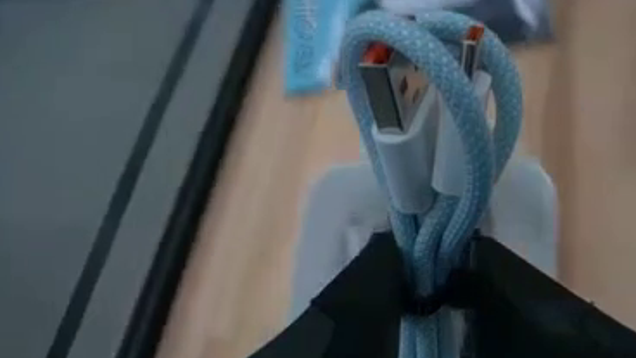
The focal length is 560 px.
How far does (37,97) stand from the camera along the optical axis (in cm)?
200.0

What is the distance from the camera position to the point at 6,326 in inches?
65.27

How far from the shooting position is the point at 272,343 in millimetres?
66

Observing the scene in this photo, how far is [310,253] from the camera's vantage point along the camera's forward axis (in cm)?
30.9

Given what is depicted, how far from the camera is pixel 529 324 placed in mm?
69

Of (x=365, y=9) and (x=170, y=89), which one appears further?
(x=170, y=89)

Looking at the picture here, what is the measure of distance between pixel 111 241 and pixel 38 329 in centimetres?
29.8

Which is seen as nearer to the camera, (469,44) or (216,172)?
(469,44)

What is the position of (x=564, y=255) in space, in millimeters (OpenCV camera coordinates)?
(141, 44, 307)

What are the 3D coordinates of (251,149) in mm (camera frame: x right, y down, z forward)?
(-49, -22, 434)

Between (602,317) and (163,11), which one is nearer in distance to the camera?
(602,317)

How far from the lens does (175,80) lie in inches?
68.02

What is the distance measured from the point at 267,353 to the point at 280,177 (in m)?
0.350

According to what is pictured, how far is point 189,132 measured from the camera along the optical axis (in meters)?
1.617

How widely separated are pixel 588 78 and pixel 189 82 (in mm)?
1473

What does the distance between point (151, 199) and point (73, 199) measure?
0.303 m

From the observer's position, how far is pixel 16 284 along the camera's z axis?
1.701 meters
